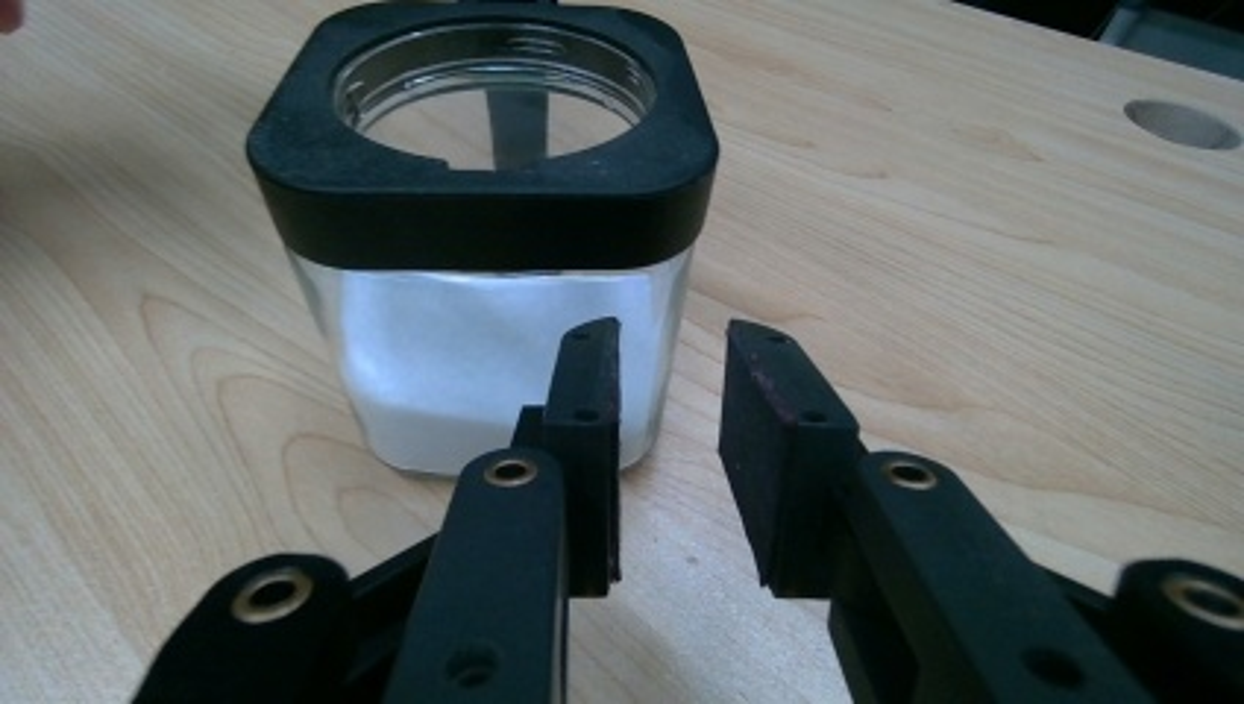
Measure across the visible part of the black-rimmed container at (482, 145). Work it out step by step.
Actual size ~ 6.4 cm
Edges: (283, 237), (696, 237)
Size in the image = 696 - 283 = 413 px
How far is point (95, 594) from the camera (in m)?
0.127
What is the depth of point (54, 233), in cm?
20.0
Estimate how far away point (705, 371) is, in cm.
17.7
